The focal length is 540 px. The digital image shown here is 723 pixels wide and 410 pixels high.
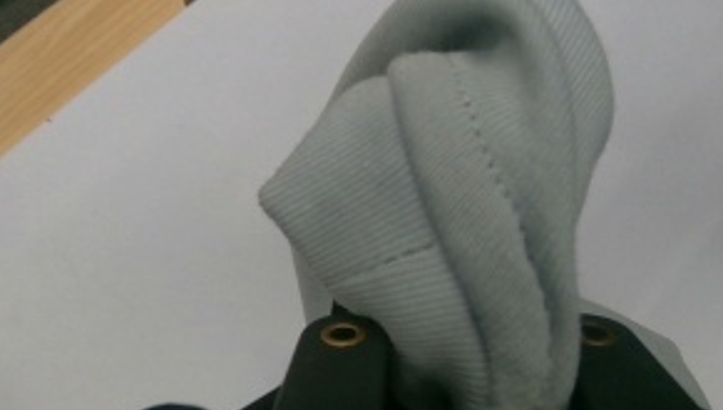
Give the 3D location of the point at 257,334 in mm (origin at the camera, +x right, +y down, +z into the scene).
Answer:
(-57, 71, 296)

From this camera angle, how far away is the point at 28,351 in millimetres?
302

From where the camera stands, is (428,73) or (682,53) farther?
(682,53)

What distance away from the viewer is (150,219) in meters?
0.32

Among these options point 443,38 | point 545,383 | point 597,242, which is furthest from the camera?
point 597,242

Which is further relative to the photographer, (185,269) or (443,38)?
(185,269)

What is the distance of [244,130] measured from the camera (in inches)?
13.38

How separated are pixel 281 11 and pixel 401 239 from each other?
327 mm

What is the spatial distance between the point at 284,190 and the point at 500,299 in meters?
0.04

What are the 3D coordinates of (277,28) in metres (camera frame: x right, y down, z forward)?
(-0.056, -0.118, 0.365)

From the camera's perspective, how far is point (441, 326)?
7.5 centimetres

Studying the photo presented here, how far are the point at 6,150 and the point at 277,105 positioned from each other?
0.19m

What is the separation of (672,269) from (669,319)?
2.8 cm

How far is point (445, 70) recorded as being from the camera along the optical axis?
7.8cm

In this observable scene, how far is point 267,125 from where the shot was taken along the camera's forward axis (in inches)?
13.39

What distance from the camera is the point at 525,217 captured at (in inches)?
2.83

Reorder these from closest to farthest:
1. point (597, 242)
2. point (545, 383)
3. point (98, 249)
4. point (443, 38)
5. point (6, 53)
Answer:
point (545, 383) → point (443, 38) → point (597, 242) → point (98, 249) → point (6, 53)

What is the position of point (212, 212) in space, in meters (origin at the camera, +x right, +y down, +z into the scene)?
(-0.088, 0.005, 0.323)

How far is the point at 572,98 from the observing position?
7.6 cm

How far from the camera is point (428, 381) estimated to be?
7.9cm

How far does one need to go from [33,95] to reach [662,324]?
0.43 metres

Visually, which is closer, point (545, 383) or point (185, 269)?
point (545, 383)

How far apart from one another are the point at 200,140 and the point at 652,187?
0.27 m
